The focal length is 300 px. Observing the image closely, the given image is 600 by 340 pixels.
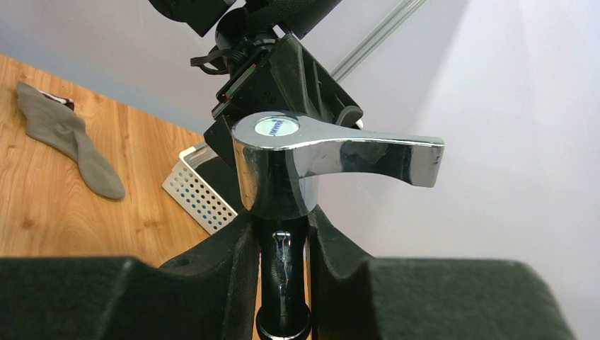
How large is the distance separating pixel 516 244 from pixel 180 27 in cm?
80.6

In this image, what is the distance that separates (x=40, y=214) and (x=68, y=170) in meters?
0.094

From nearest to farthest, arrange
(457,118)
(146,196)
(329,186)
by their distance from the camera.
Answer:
(146,196), (457,118), (329,186)

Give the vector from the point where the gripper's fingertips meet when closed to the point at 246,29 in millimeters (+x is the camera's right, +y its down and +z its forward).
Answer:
(-38, -139, 111)

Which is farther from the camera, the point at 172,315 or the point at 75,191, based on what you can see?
the point at 75,191

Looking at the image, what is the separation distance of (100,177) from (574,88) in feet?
2.885

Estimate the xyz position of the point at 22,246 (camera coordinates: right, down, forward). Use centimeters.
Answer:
(-32.8, 9.4, 35.9)

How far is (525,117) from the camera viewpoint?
62.1 centimetres

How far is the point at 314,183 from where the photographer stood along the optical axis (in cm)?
10.4

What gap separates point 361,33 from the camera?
2.841ft

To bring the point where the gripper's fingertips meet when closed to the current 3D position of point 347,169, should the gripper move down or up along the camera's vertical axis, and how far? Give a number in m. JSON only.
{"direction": "up", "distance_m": 0.019}

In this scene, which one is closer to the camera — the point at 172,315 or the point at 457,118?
the point at 172,315

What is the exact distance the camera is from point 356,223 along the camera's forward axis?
0.775 metres

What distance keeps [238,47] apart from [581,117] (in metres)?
0.663

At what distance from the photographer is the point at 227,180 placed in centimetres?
66.8

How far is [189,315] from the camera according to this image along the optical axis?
5.3 centimetres

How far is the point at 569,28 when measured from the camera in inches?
24.28

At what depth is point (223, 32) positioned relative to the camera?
273 millimetres

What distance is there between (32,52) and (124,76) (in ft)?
0.509

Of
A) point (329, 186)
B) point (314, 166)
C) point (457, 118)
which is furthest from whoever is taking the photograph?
point (329, 186)

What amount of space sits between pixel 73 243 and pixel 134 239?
84 mm

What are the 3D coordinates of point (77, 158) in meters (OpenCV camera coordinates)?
(-0.354, -0.016, 0.485)

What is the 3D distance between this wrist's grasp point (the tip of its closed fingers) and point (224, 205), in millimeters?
448

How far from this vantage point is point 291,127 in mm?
101

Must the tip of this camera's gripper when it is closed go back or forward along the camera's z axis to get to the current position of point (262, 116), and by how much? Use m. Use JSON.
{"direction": "back", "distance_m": 0.040}

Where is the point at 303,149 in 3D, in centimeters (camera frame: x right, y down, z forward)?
(0.2, -0.6, 9.3)

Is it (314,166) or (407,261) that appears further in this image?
(314,166)
